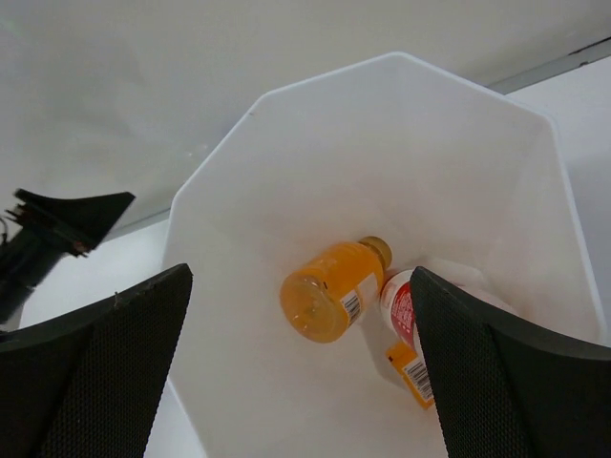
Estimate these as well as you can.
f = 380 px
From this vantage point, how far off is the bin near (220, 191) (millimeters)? 246 mm
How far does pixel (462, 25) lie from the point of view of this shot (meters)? 0.418 m
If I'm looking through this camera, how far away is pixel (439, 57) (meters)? 0.459 m
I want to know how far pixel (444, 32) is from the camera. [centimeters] 42.5 cm
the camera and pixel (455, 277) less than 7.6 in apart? no
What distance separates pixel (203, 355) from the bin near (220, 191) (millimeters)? 103 mm
